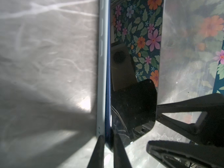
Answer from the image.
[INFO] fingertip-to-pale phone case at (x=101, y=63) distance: 6.2 centimetres
